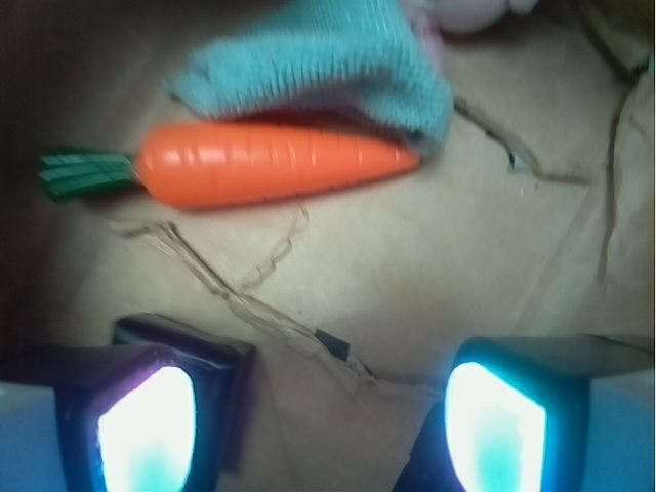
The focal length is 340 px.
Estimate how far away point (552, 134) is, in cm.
12.4
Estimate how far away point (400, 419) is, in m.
0.120
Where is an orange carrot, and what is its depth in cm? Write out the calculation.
Location: (190, 164)
Edge pixels: (46, 169), (417, 160)
Span in pixels = √((417 - 46)² + (169 - 160)²) = 371 px
Actual span ≈ 12.6 cm
Distance from the camera = focal length × actual span / span in pixels = 340 × 12.6 / 371 = 11.5 cm
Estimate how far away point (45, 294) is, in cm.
12.6
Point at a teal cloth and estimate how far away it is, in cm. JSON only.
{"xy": [350, 56], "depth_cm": 8.1}
